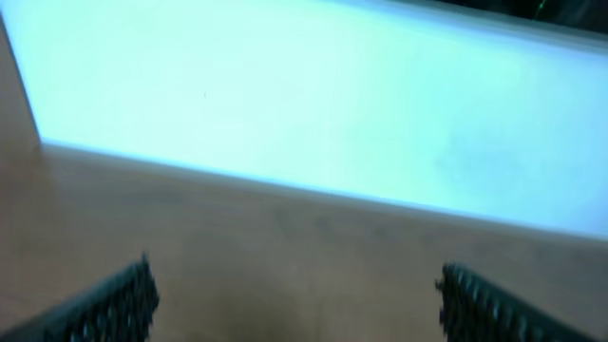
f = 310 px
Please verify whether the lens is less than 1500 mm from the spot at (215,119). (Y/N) Y.
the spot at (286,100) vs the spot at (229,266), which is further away Looks like the spot at (286,100).
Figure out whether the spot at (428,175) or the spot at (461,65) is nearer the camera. The spot at (461,65) is closer.
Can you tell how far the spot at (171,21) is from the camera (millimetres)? Looks like 538 mm.
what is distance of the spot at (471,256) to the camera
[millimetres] About 593 mm from the camera.
